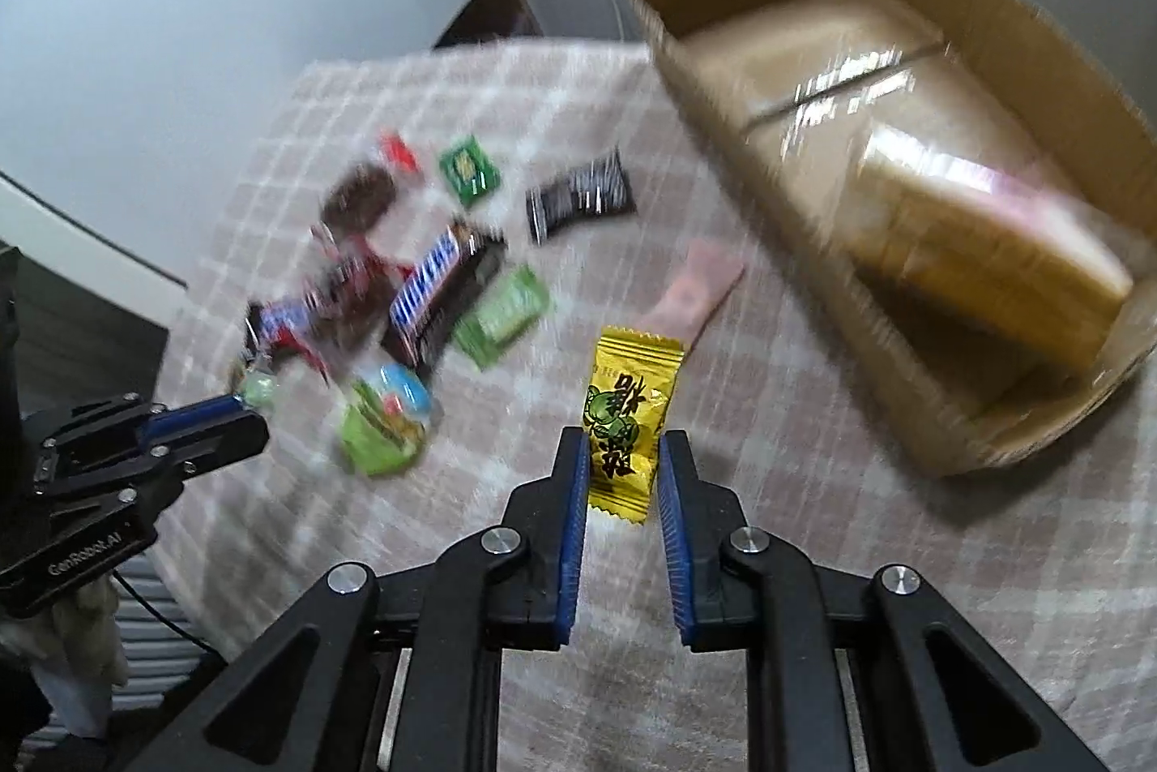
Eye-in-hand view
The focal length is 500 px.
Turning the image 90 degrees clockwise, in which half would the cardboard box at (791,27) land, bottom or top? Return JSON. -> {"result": "bottom"}
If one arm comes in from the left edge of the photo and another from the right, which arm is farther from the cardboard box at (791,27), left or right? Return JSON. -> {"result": "left"}
